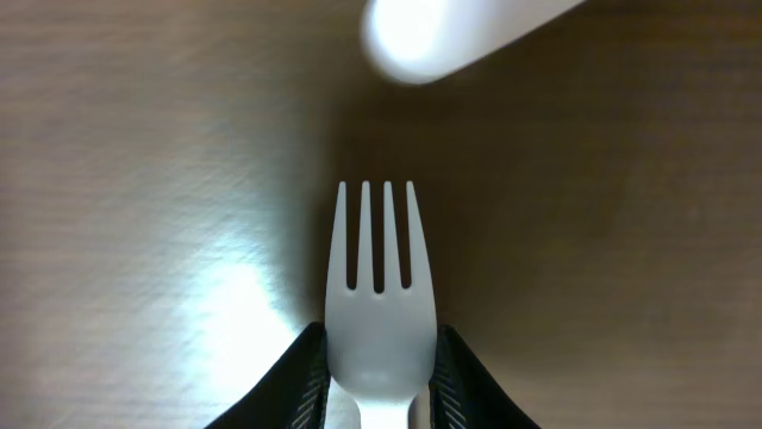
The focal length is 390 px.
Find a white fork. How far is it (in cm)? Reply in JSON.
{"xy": [379, 323], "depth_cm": 8.8}
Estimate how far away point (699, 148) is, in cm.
9.1
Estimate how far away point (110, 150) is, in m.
0.091
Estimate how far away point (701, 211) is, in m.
0.095
